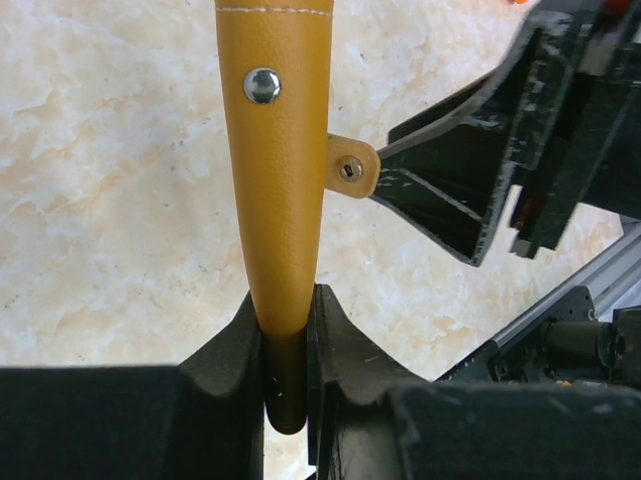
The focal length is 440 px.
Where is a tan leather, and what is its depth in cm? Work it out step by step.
Position in the image: (347, 149)
Opposite edges: (344, 194), (357, 140)
Apparent span = √((357 − 344)² + (194 − 140)²) = 56 px
Actual span ≈ 2.0 cm
Distance = focal length × actual span ÷ apparent span = 440 × 2.0 ÷ 56 = 15.7 cm
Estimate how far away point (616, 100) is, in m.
0.13
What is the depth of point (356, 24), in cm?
39.3
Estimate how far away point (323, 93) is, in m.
0.09
